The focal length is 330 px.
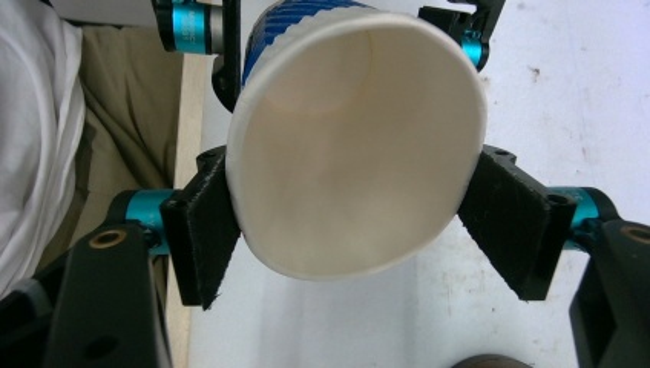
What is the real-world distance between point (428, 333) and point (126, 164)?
26.6 cm

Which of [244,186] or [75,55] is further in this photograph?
[75,55]

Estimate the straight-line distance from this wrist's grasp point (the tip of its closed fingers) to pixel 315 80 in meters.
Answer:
0.051

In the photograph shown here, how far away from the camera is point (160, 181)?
30.5 centimetres

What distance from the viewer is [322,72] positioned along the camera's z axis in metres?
0.128

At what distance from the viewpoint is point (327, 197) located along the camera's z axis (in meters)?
0.118

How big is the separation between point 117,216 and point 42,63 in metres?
0.253

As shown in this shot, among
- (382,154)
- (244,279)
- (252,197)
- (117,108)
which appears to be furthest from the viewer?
(117,108)

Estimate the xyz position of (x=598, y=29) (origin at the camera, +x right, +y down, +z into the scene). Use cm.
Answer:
(24.5, -13.8, 29.7)

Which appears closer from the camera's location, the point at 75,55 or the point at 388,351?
the point at 388,351

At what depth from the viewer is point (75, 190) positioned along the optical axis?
0.829 ft

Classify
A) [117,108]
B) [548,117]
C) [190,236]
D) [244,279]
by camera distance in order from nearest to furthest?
1. [190,236]
2. [244,279]
3. [548,117]
4. [117,108]

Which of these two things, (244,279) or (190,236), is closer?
(190,236)

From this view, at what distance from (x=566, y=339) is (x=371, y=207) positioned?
0.221m

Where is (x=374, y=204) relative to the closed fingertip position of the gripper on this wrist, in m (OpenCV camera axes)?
(0.008, 0.001, 0.003)

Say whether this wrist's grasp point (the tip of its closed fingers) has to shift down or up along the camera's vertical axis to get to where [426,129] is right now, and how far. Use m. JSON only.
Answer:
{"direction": "up", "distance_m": 0.023}

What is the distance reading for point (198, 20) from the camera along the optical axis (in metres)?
0.102

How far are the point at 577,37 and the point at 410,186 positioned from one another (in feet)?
0.969

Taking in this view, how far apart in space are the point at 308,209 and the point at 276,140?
29 mm

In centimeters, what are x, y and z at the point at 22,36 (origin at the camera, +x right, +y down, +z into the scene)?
(-22.3, -10.9, 24.5)

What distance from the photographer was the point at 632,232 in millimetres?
67

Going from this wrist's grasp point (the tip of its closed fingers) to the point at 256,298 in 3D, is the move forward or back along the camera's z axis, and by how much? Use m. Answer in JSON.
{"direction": "forward", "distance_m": 0.090}

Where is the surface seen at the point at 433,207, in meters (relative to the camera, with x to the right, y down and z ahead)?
(0.034, 0.008, 0.103)

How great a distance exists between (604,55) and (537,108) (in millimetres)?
95

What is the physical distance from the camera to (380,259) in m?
0.104

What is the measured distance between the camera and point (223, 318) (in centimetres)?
19.7

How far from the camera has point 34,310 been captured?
62 mm
